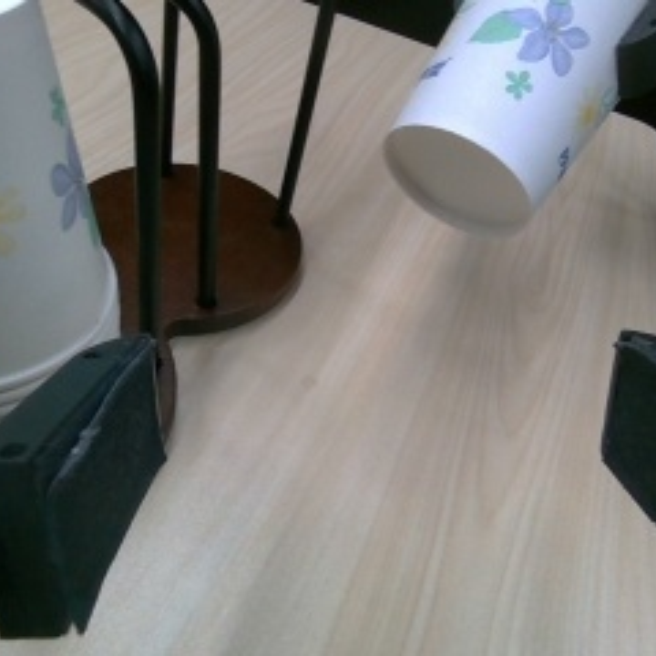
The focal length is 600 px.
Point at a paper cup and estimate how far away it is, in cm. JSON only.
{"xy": [512, 102], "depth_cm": 17.0}
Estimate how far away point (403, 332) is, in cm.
26.4
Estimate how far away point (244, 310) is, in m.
0.24
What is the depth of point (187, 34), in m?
0.43
